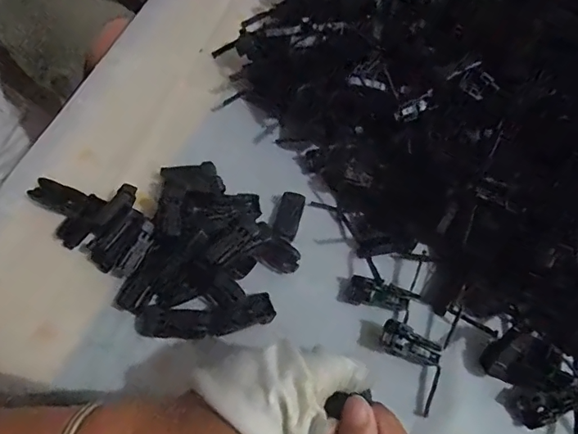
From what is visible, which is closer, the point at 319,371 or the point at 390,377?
the point at 319,371

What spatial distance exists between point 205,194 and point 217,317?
0.103 meters

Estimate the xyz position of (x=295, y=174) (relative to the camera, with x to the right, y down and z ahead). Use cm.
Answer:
(0.7, -4.1, 44.1)

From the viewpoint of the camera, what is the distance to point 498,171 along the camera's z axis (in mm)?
368

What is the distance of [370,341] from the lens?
0.352m

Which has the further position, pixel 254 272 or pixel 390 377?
pixel 254 272

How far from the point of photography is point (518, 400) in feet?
1.068

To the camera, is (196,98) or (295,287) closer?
(295,287)

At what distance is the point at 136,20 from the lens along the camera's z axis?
53.7 cm

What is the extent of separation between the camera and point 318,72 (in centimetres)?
43.2

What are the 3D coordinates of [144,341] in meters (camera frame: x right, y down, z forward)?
(-0.106, 0.091, 0.336)

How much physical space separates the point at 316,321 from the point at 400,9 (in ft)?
1.066

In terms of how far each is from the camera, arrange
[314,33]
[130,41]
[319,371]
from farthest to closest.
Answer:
1. [130,41]
2. [314,33]
3. [319,371]

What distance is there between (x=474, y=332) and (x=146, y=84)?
0.401 meters

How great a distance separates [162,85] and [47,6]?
0.410m

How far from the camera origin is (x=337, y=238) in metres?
0.399

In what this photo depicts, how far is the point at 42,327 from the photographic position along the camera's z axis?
0.333m

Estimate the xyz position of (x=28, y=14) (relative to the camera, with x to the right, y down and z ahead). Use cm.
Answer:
(-42.7, -33.2, 75.2)

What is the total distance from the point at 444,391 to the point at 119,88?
417mm

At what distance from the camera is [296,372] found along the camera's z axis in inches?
9.20

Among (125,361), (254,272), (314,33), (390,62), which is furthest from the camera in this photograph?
(314,33)

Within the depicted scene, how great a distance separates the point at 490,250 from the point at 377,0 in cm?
28.8

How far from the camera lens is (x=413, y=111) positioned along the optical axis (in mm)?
389
